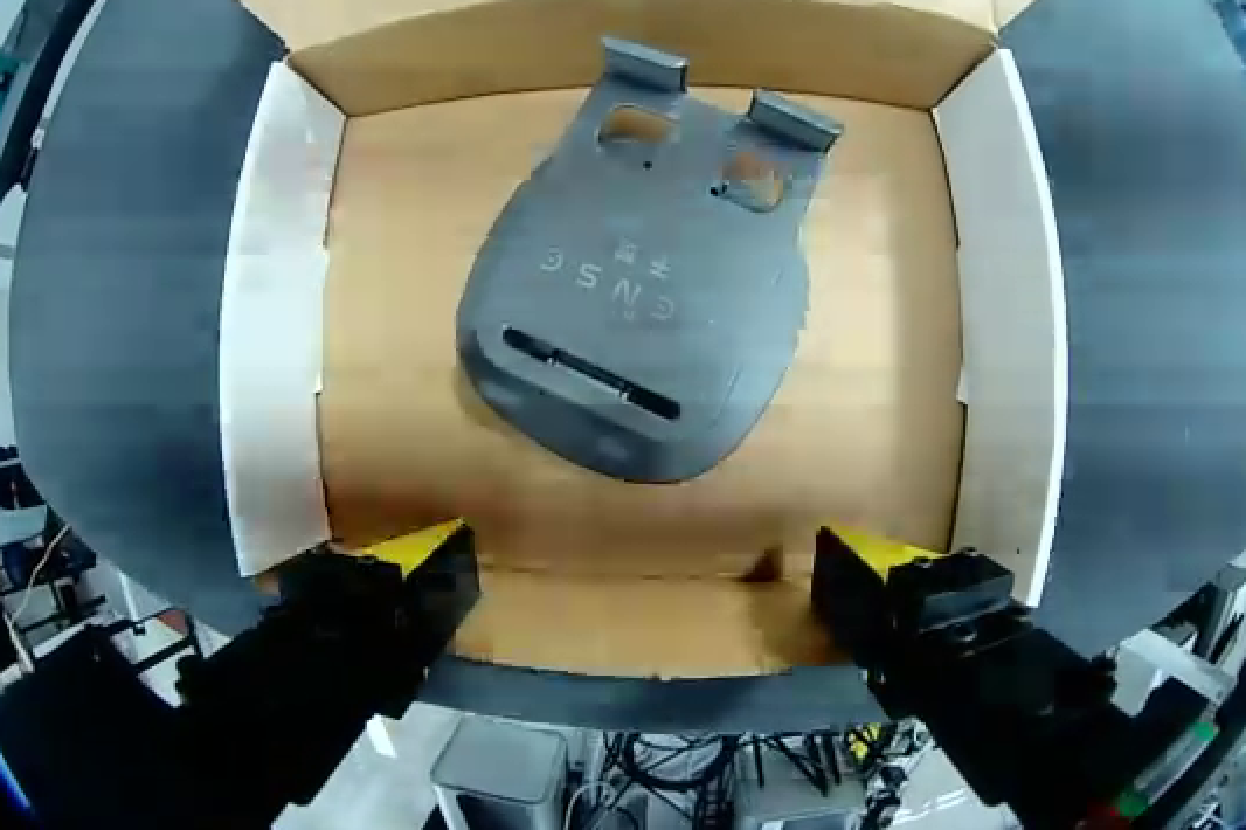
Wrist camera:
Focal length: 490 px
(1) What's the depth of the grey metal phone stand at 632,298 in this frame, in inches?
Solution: 4.0
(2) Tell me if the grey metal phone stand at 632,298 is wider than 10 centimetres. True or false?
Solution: false
